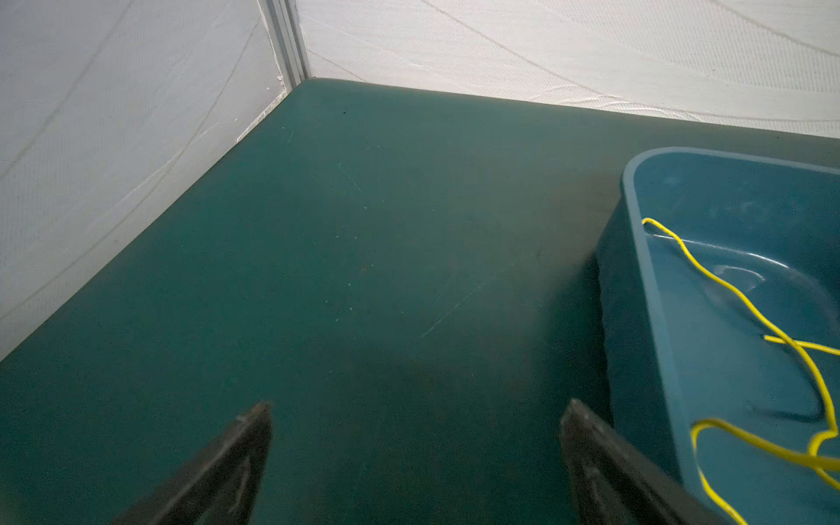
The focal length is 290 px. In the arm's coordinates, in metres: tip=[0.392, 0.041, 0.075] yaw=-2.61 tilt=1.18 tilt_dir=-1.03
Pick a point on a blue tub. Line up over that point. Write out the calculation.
Blue tub: at (750, 210)
Going straight down, the gripper lands at: (414, 461)
Gap right in the picture ≈ 0.227 m
Gap up in the picture ≈ 0.123 m
Picture right, in the arm's axes = (cos(yaw), sin(yaw)) = (cos(-2.61), sin(-2.61)) = (-0.862, -0.507)
Picture up, in the arm's axes = (-sin(yaw), cos(yaw)) = (0.507, -0.862)
Move = gap right × picture right + gap up × picture up = 0.227 × (-0.862, -0.507) + 0.123 × (0.507, -0.862) = (-0.133, -0.221) m
New position = tip + move = (0.392, 0.041) + (-0.133, -0.221) = (0.259, -0.180) m
Distance to move = √((-0.133)² + (-0.221)²) = 0.258 m
Lined up before moving (within 0.02 m)? 0.258 ≥ 0.02, so no
